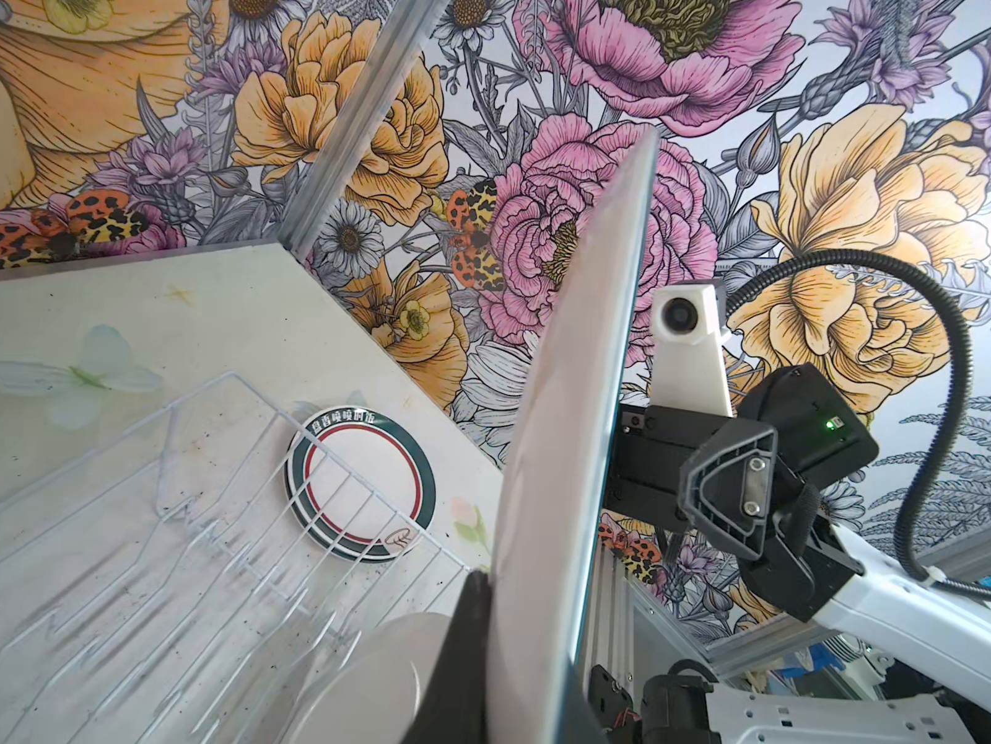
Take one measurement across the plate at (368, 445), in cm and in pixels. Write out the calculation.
Physical size ≈ 17.3 cm
Edge pixels: (292, 440), (426, 526)
Size in the image = sqrt((426 - 292)^2 + (526 - 440)^2) = 159 px
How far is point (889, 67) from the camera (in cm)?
45.7
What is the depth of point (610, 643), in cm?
60.3
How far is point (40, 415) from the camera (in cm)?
33.5
